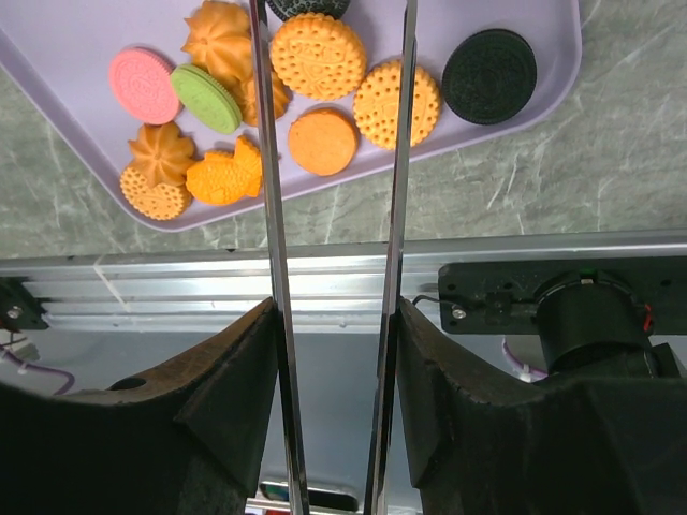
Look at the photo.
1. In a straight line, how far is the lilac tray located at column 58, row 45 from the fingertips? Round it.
roughly 0.24 m
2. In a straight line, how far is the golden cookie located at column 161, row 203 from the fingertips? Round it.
roughly 0.21 m
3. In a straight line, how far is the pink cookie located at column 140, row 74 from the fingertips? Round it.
roughly 0.20 m
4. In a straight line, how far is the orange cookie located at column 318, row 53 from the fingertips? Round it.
roughly 0.13 m
